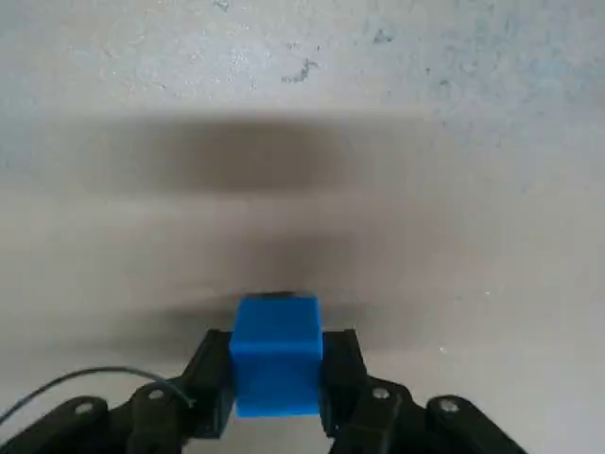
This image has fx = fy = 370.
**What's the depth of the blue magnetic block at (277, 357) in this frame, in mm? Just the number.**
125

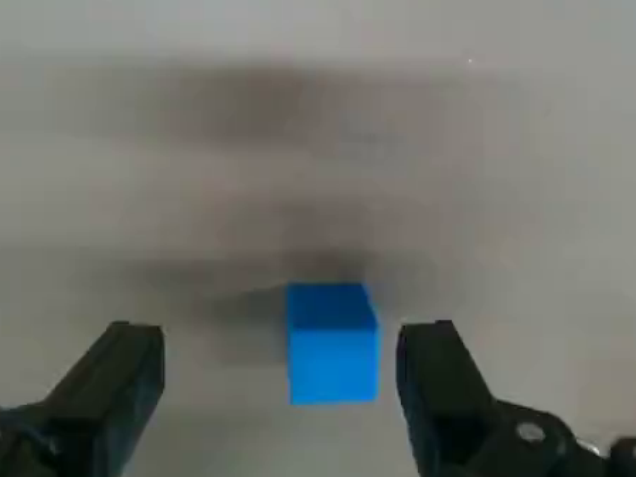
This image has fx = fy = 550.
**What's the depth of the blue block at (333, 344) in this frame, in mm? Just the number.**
208

